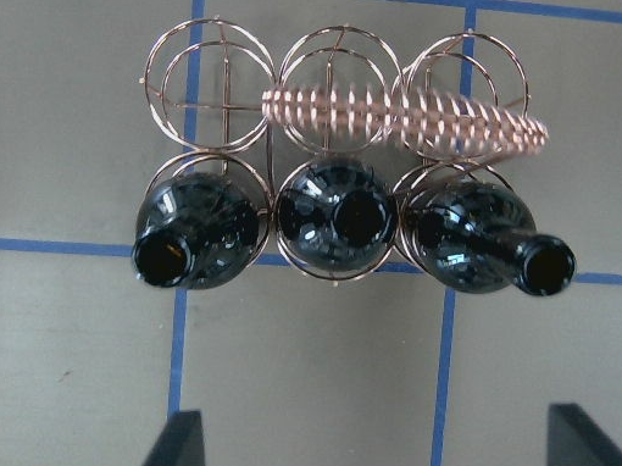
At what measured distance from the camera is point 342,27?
1.575ft

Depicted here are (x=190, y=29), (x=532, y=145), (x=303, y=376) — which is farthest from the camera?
(x=303, y=376)

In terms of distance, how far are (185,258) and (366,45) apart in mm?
316

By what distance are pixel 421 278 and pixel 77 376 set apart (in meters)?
0.313

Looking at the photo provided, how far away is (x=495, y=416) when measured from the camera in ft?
1.706

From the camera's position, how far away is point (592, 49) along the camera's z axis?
0.493 metres

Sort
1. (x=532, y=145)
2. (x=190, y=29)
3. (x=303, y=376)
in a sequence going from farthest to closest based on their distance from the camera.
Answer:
(x=303, y=376) → (x=190, y=29) → (x=532, y=145)

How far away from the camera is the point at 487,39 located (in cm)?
48.1

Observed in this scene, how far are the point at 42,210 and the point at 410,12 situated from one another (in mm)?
361

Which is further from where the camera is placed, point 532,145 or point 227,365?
point 227,365

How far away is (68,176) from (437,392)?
1.233 ft

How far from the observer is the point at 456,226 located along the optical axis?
33.4 centimetres

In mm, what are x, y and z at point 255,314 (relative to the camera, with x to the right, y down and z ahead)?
(-49, 71, 503)

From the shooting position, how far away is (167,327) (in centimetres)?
50.2

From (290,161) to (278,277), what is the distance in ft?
0.337

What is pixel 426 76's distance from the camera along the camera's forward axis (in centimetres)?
48.8

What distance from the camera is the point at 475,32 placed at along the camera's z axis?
1.599ft

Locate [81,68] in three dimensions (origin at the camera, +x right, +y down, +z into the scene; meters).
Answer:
(-0.194, -0.139, 0.479)

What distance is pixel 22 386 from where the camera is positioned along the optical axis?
0.502 metres

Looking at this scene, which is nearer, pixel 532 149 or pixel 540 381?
pixel 532 149

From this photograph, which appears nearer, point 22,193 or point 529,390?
point 22,193

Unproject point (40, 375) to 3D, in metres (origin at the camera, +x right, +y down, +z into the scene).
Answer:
(-0.233, 0.122, 0.501)

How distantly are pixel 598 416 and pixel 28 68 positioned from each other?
0.596m
